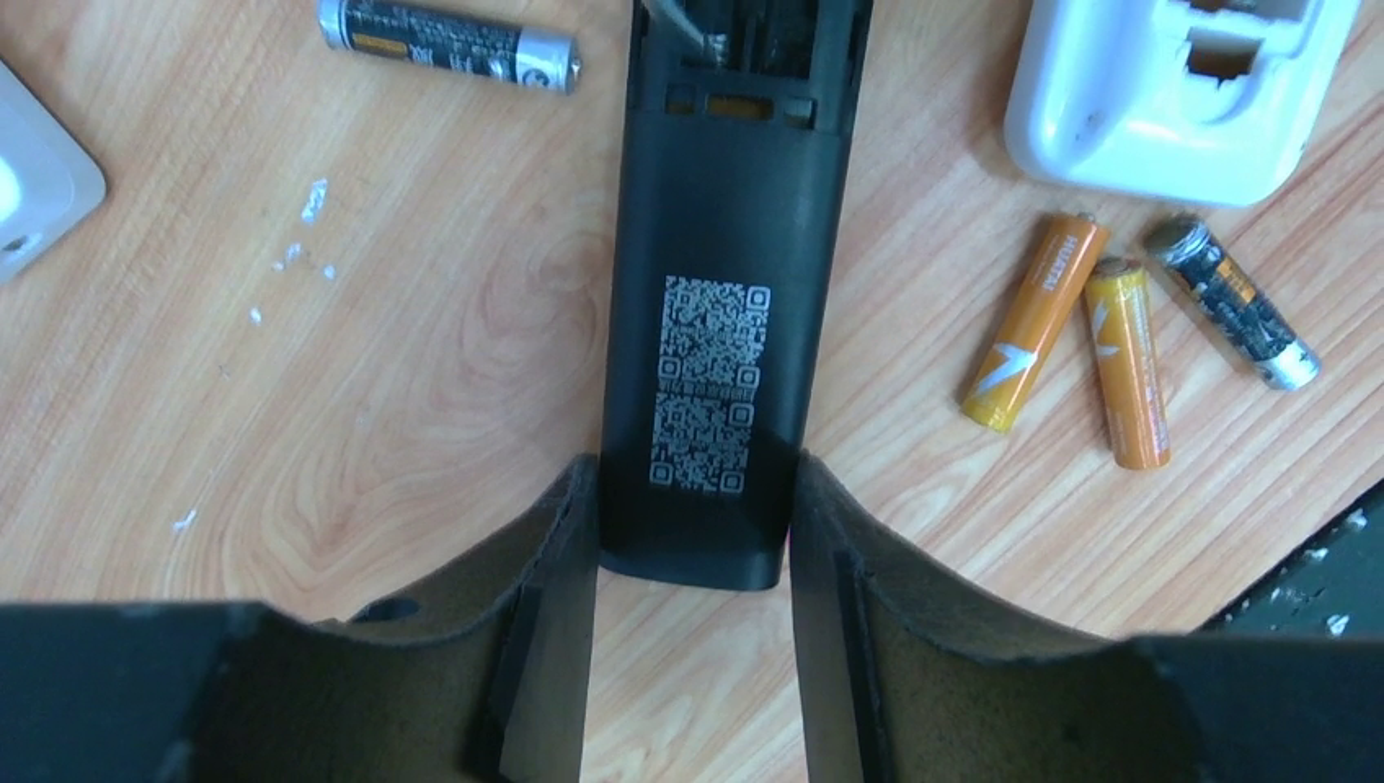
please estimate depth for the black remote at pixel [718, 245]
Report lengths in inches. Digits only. 4.8
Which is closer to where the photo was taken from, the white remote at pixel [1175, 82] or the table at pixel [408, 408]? white remote
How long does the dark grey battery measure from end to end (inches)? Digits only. 1.7
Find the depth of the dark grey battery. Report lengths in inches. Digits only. 5.2
